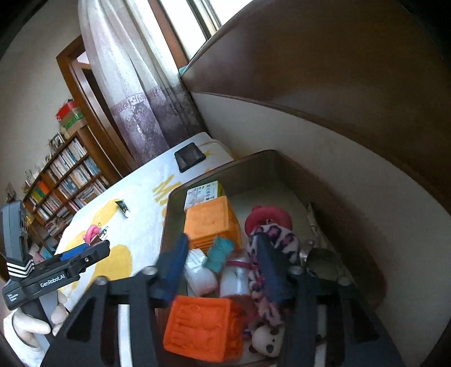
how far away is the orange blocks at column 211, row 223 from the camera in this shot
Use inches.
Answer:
The depth is 7.2 in.
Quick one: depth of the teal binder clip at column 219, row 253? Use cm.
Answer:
14.7 cm.
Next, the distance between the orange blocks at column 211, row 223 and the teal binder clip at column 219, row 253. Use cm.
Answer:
The distance is about 4.2 cm.
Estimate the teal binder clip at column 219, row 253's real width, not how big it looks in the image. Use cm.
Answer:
About 1.9 cm across.
